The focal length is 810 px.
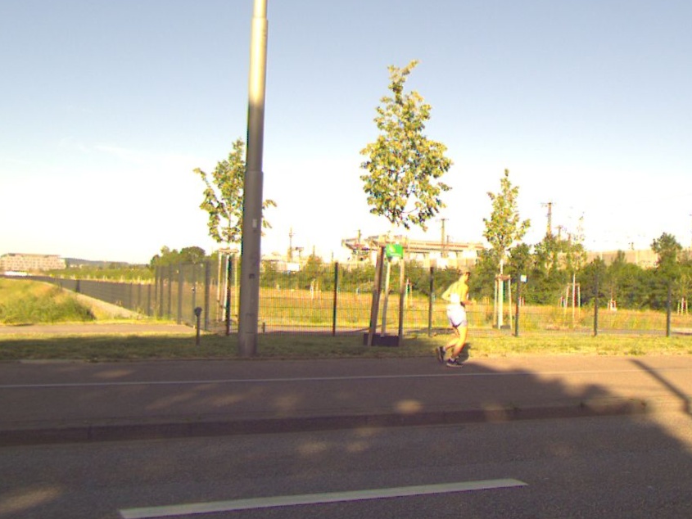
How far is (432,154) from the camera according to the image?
53.5 ft

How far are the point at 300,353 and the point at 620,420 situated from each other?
5336 millimetres

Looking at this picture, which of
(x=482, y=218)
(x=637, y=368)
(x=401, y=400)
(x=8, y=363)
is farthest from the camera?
(x=482, y=218)

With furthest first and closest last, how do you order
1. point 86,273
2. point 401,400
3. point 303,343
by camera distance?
1. point 86,273
2. point 303,343
3. point 401,400

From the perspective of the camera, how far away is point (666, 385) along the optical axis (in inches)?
436

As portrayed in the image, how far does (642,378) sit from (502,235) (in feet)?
66.4

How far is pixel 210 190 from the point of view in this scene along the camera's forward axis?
25.8 m

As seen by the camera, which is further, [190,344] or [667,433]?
[190,344]

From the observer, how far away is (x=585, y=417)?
8.93 metres

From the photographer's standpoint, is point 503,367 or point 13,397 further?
point 503,367

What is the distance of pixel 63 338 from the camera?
12595 mm

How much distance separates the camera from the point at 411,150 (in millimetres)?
16095

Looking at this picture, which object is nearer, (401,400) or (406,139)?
(401,400)

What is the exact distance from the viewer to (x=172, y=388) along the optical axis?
30.2 feet

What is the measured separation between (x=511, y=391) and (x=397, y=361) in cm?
238

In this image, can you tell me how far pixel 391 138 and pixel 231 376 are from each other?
718 cm

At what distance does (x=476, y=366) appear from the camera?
12.1 metres

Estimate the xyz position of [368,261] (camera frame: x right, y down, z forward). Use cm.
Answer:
(52, 5, 1911)

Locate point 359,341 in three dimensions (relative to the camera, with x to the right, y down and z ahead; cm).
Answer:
(24, 138, 1405)

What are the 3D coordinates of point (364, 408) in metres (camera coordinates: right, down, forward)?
(0.20, 1.62, 9.12)

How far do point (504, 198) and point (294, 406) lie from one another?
24.1 metres

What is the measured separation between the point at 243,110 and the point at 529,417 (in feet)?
23.2

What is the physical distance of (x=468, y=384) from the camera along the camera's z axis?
34.5 ft
